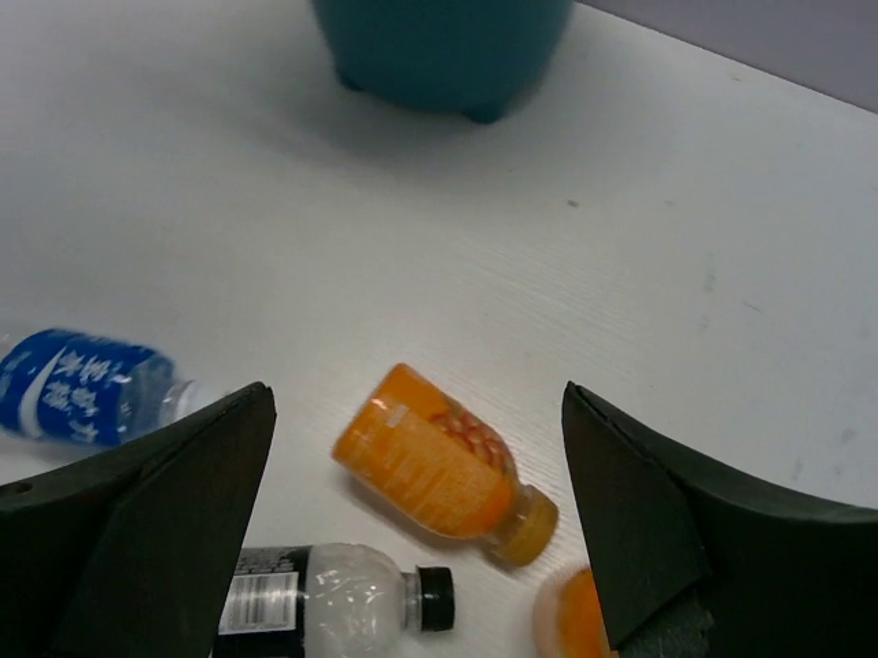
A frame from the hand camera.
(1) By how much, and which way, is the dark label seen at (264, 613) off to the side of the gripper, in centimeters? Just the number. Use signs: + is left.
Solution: 7.2
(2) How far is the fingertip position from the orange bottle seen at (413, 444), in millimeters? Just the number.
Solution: 112
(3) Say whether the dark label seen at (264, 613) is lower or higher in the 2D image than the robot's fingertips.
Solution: lower
